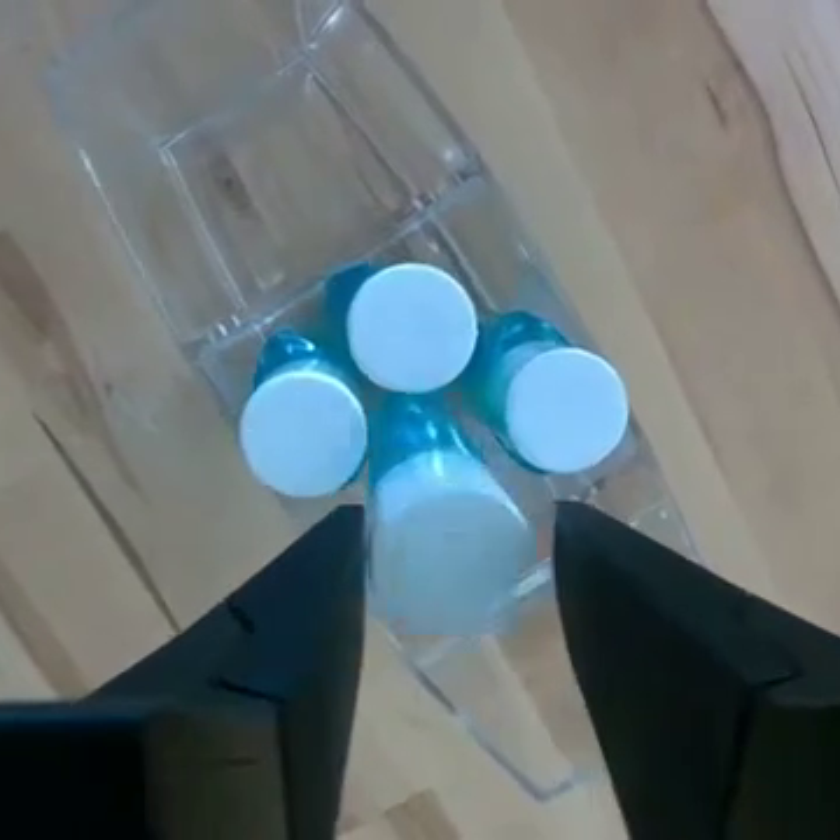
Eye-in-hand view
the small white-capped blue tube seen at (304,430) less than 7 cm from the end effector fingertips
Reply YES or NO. YES.
